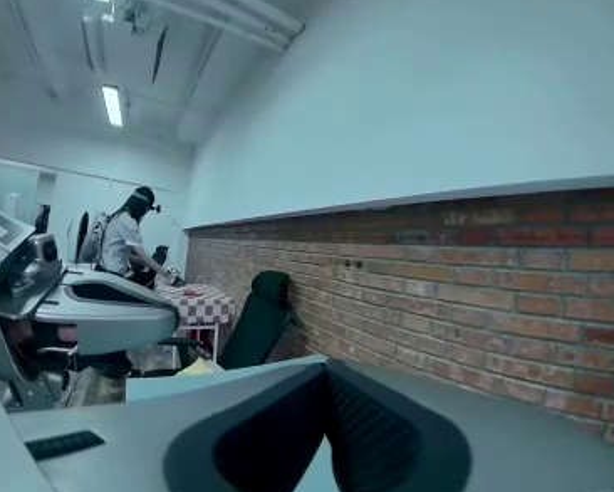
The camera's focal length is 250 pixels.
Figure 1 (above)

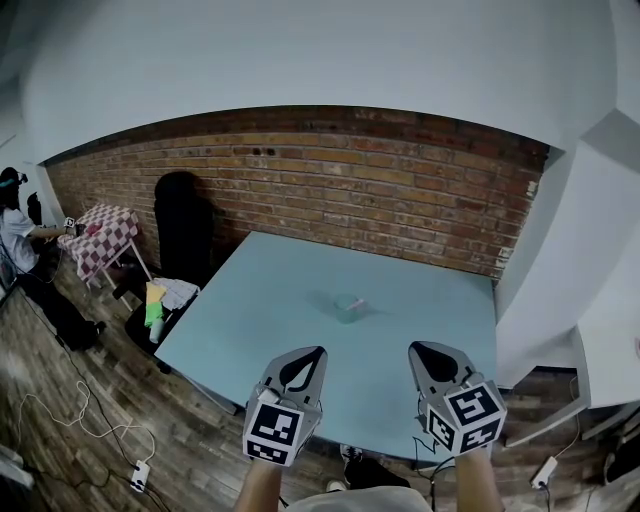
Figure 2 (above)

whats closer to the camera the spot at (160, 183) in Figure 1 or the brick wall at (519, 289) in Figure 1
The brick wall at (519, 289) in Figure 1.
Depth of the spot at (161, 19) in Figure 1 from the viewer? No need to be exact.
5 feet.
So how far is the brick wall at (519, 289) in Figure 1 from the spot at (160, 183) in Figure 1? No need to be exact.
16 feet.
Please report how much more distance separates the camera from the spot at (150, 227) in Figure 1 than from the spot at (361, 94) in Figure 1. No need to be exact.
11 feet.
